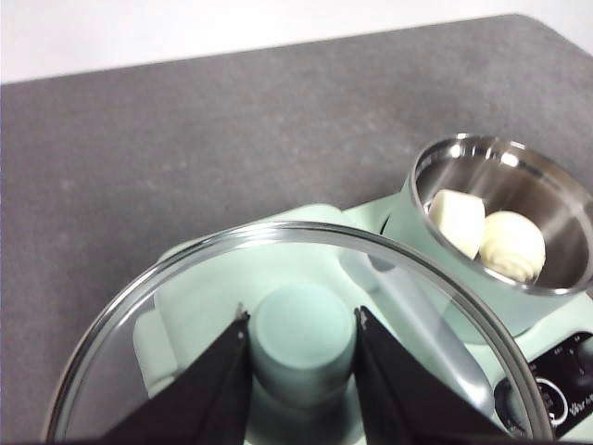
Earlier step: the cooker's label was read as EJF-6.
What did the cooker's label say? EJF-6
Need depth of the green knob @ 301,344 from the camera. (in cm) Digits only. 10.4
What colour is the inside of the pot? The inside of the pot is metallic silver.
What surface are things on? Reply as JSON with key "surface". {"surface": "dark grey tabletop"}
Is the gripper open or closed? The gripper is closed on the knob of a lid.
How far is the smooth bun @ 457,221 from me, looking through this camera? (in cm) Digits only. 33.2
